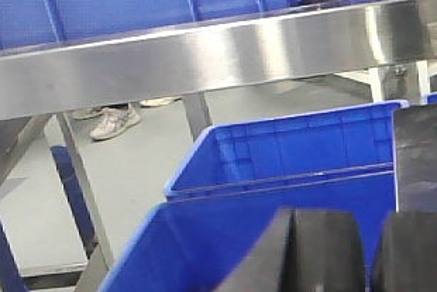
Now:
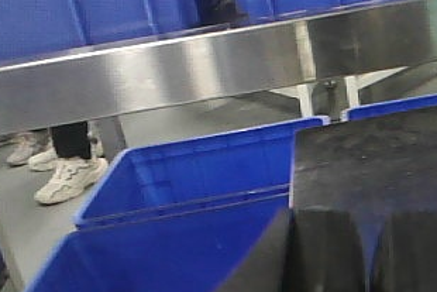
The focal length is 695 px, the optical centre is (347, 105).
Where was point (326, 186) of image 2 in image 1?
[429, 164]
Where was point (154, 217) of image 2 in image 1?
[240, 192]
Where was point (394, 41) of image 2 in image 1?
out of view
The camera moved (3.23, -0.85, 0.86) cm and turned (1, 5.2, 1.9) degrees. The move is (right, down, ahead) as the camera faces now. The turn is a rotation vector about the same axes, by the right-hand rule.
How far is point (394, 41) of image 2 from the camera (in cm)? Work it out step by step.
Same point in image 1: out of view, so can't triangulate
Estimated depth ≈ 60.8 cm
